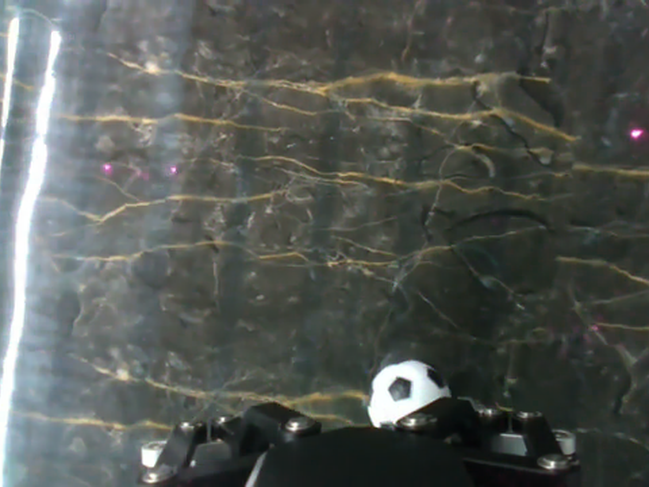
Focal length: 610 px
Q: How far does the camera sit from the surface at [88, 309]?
(A) 67.5 centimeters (B) 30.8 centimeters
A: (B) 30.8 centimeters
Q: what is distance of the surface at [383, 277] to the camera
(A) 28.1 centimeters (B) 18.7 centimeters
A: (A) 28.1 centimeters
Q: What depth does the camera see the surface at [557, 272] at?
(A) 17.4 centimeters (B) 26.6 centimeters
A: (B) 26.6 centimeters
